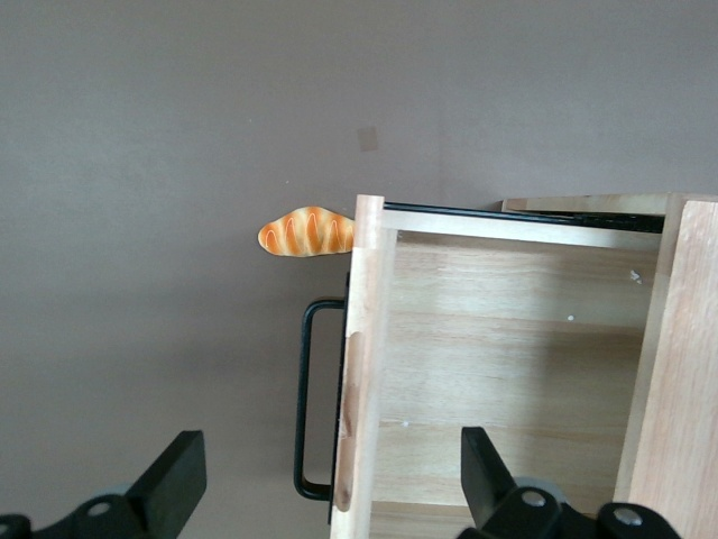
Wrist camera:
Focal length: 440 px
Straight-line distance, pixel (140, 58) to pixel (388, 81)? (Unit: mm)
About 310 mm.

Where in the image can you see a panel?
(690, 359)

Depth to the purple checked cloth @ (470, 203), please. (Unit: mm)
I can't answer that: there isn't a purple checked cloth in the photo.

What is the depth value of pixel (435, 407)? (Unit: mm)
Around 397 mm.

